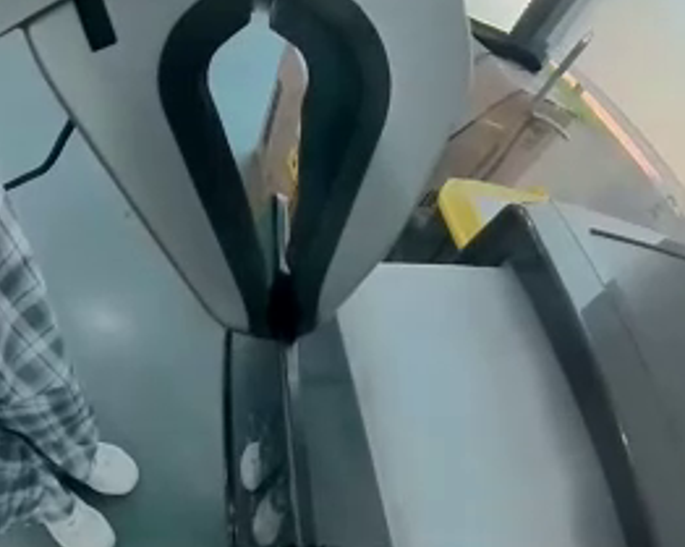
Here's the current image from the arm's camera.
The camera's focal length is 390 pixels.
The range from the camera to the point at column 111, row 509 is 66.2 centimetres.
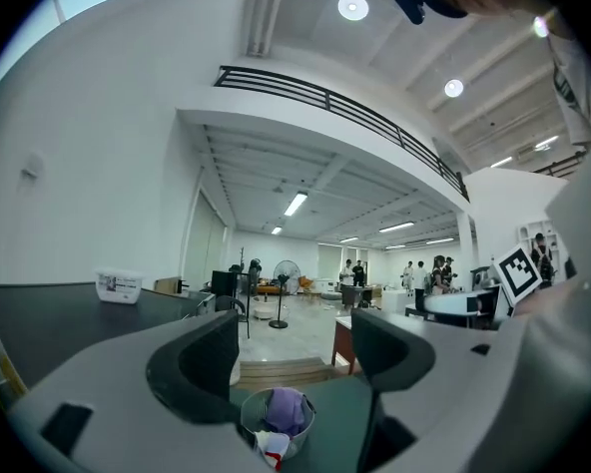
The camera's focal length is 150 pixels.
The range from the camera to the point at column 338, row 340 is 140.2 centimetres.
